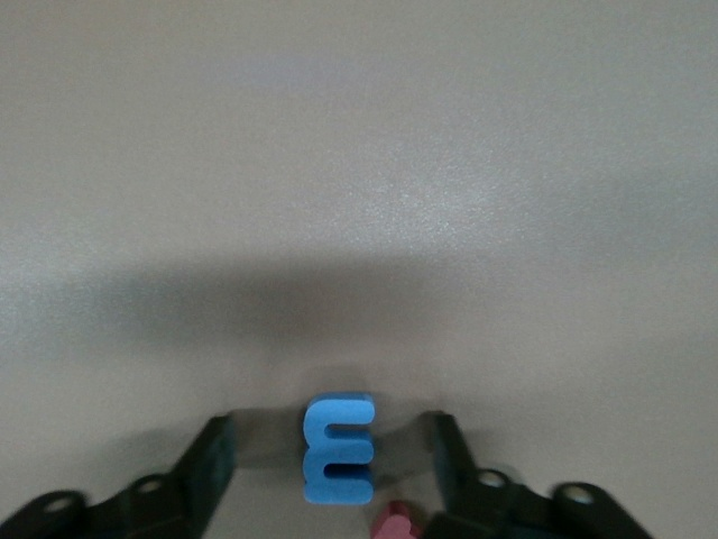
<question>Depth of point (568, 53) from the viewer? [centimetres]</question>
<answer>14.4 centimetres</answer>
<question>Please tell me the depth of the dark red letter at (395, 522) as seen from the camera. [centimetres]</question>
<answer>14.5 centimetres</answer>
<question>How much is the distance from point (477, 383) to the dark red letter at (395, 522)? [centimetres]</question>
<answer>5.4 centimetres</answer>
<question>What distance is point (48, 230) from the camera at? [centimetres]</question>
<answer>14.6 centimetres</answer>
